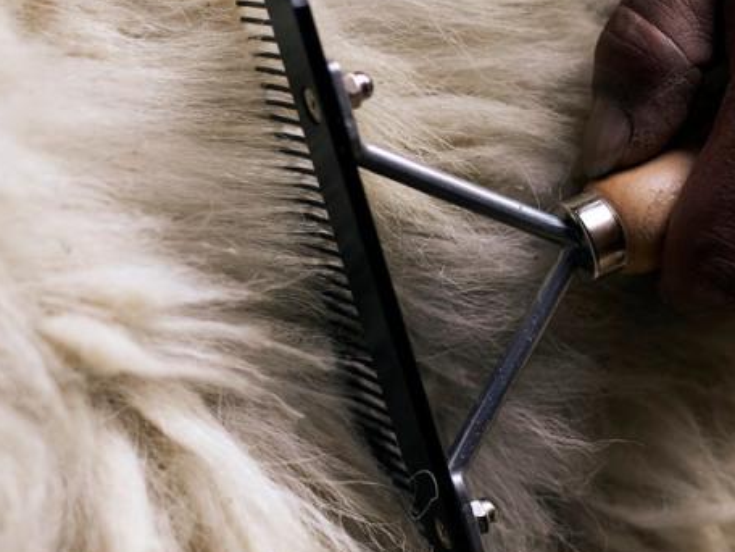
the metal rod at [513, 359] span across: 0.6 centimeters.
